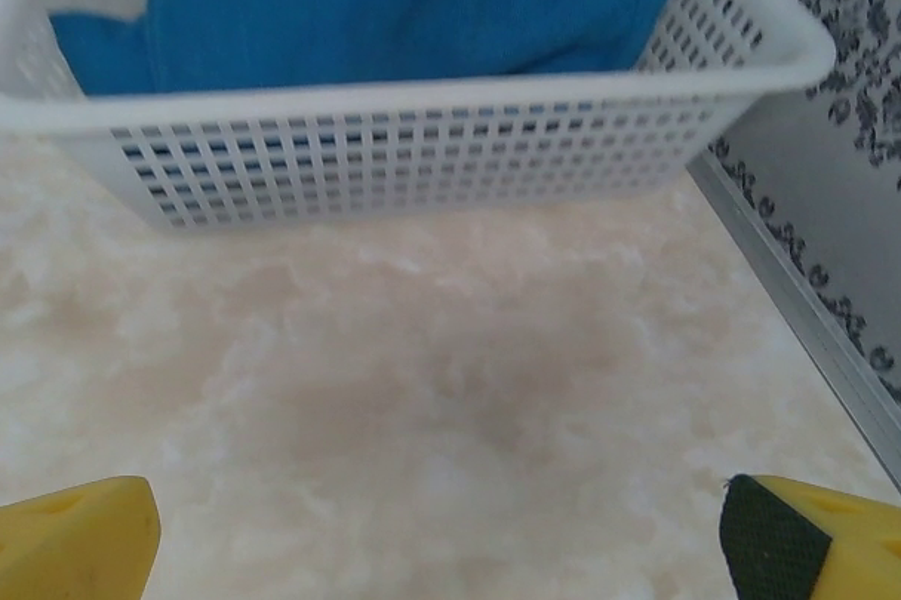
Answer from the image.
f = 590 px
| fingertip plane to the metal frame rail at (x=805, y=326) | 20.0cm |
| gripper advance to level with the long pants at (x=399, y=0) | 21.2cm |
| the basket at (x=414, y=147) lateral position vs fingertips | 1.2cm left |
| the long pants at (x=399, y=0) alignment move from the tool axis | 1.8cm left, 7.5cm up |
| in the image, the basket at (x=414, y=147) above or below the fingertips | above |
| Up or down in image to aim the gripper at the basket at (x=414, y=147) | up |
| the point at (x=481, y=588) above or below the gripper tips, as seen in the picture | below |
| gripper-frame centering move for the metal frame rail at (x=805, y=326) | 19.5cm right, 8.2cm down |
